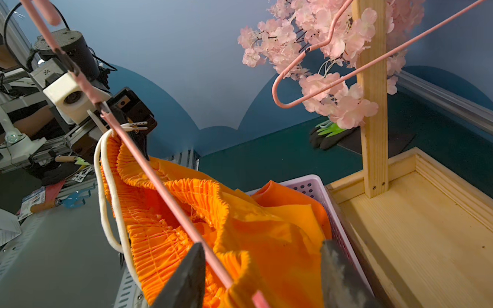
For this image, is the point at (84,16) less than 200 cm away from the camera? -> yes
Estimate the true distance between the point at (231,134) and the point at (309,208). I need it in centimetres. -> 53.0
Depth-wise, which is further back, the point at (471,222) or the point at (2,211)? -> point at (2,211)
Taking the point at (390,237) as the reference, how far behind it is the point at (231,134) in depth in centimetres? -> 42.1
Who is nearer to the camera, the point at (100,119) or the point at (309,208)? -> point at (100,119)
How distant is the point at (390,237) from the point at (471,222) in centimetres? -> 13.8
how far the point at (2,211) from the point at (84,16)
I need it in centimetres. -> 62.4
